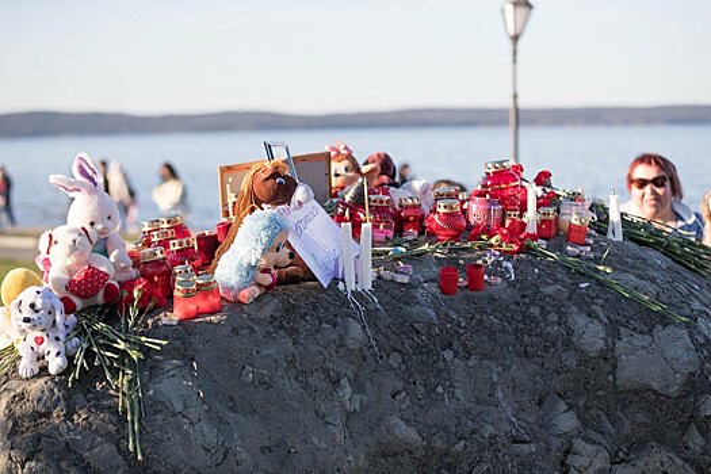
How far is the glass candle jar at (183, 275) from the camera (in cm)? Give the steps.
Endpoints: (172, 280), (193, 270)
Real size ≈ 9.6 cm
Size in the image = √((193 - 172)² + (280 - 270)²) = 23 px
Focal length ≈ 900 px
Distance = focal length × real size / size in the image = 900 × 9.6 / 23 = 375.7 cm
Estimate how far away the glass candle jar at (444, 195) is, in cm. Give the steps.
Endpoints: (432, 193), (459, 193)
Real size ≈ 13.9 cm
Size in the image = 459 - 432 = 27 px
Distance = focal length × real size / size in the image = 900 × 13.9 / 27 = 463.3 cm
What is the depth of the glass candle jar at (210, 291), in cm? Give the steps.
Endpoints: (206, 273), (210, 314)
Real size ≈ 16.1 cm
Size in the image = √((210 - 206)² + (314 - 273)²) = 41 px
Distance = focal length × real size / size in the image = 900 × 16.1 / 41 = 353.4 cm
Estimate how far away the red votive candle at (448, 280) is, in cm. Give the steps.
Endpoints: (449, 265), (448, 295)
Real size ≈ 13.3 cm
Size in the image = √((449 - 448)² + (295 - 265)²) = 30 px
Distance = focal length × real size / size in the image = 900 × 13.3 / 30 = 399.0 cm
